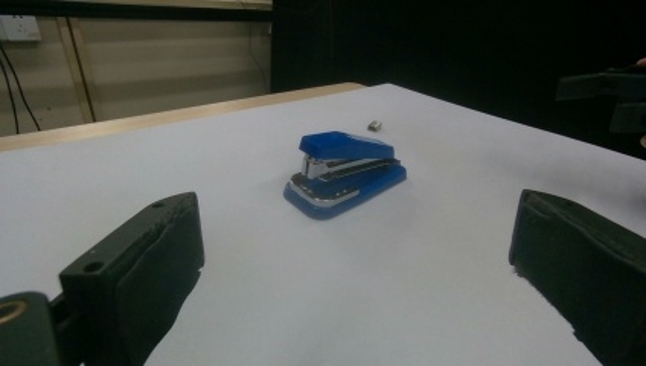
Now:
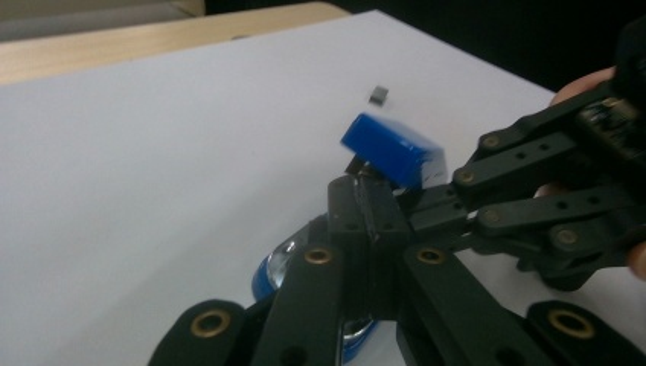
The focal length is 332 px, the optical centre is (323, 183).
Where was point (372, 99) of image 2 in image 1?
[370, 128]
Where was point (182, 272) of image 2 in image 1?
[249, 187]
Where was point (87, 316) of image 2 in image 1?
[209, 196]
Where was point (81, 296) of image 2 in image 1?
[206, 191]
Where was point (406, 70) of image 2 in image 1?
[400, 114]
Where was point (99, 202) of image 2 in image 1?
[212, 164]
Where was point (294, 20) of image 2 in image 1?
[327, 93]
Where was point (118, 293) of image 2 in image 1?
[221, 191]
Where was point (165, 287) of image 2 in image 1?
[241, 191]
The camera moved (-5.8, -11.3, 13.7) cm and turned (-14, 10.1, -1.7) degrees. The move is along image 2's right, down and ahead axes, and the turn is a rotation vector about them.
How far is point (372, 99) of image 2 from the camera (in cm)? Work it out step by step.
Match in image 1: (370, 128)
Lens distortion: small
With the camera's turn undone = (370, 128) rotated by (14, -10.1, 1.7) degrees = (315, 41)
Shift in y = 41 - 99 = -58 px
Pixels from centre = 41 - 183 = -142 px
Depth = (focal length × move down - pixels from centre × move ahead) / shift = (332 × (-11.3) - (-142) × 13.7) / (-58) = (-3751.6 - (-1945.4)) / (-58) = -1806.2 / (-58) = 31.1 cm
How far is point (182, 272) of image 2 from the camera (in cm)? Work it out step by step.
Match in image 1: (249, 187)
Lens distortion: small
With the camera's turn undone = (249, 187) rotated by (14, -10.1, 1.7) degrees = (182, 99)
Shift in y = 99 - 272 = -173 px
Pixels from centre = 99 - 183 = -84 px
Depth = (focal length × move down - pixels from centre × move ahead) / shift = (332 × (-11.3) - (-84) × 13.7) / (-173) = (-3751.6 - (-1150.8)) / (-173) = -2600.8 / (-173) = 15.0 cm
